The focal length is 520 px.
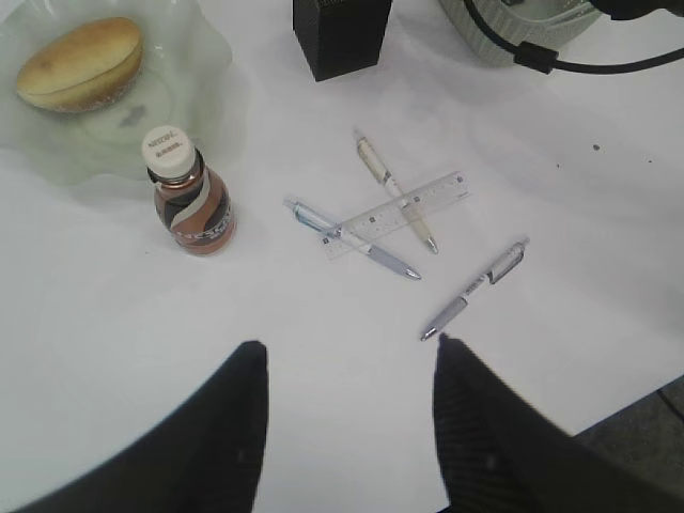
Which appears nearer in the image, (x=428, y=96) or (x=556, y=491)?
(x=556, y=491)

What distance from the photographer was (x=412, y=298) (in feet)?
1.62

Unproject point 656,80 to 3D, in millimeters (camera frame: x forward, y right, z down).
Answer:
(594, 352, -176)

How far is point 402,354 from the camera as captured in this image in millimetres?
477

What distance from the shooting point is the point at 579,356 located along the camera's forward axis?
49.2 cm

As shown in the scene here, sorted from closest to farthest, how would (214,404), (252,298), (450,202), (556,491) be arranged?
(556,491), (214,404), (252,298), (450,202)

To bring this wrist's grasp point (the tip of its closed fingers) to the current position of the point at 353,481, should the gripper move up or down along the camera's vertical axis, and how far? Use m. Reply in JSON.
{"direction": "down", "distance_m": 0.172}

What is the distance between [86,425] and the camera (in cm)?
43.7

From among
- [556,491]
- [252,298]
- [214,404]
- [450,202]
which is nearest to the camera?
[556,491]

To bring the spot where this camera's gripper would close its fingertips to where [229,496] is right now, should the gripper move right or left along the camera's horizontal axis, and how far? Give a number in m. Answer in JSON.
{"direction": "left", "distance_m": 0.021}

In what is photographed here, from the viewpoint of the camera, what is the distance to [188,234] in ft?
1.40

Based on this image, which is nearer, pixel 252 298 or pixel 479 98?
pixel 252 298

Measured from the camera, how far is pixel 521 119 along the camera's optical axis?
56.3 centimetres

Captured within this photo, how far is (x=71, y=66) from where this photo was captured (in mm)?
464

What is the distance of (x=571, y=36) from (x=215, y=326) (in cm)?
46.1

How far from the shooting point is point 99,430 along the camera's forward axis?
43.7 cm

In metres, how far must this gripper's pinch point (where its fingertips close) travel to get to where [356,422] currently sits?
0.36

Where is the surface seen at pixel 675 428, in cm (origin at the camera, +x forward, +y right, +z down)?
(132.6, 83.5, 47.6)

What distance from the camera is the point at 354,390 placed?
18.25 inches

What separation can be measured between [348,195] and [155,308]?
0.21 meters

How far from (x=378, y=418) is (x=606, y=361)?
0.22m

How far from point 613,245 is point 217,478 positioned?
0.54m

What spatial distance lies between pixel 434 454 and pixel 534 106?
1.216ft

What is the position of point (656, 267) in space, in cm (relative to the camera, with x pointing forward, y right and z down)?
(52.6, 31.1, 3.0)

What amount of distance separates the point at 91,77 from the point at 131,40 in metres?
0.05

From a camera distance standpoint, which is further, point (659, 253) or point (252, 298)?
point (659, 253)

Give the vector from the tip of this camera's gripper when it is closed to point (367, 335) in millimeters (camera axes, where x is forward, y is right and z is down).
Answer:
(359, 20, 57)
